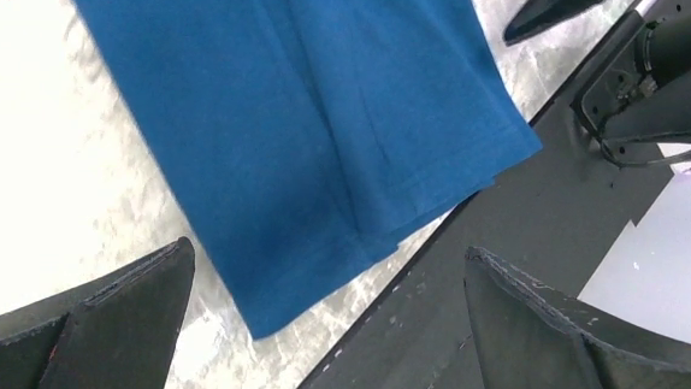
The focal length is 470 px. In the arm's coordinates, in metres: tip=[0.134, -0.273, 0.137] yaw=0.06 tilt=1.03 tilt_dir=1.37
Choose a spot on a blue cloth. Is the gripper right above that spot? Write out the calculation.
Blue cloth: pixel (295, 52)
Spot straight below the gripper: (253, 250)
Gap right in the picture ≈ 0.020 m
Gap up in the picture ≈ 0.113 m
Picture right, in the arm's axes = (cos(yaw), sin(yaw)) = (cos(0.06), sin(0.06)) = (0.998, 0.060)
Picture up, in the arm's axes = (-sin(yaw), cos(yaw)) = (-0.060, 0.998)
Move = gap right × picture right + gap up × picture up = 0.020 × (0.998, 0.060) + 0.113 × (-0.060, 0.998) = (0.013, 0.114) m
New position = tip + move = (0.134, -0.273) + (0.013, 0.114) = (0.147, -0.159) m
Distance to move = √(0.013² + 0.114²) = 0.115 m
Lined up (within 0.02 m)? 0.115 ≥ 0.02, so no
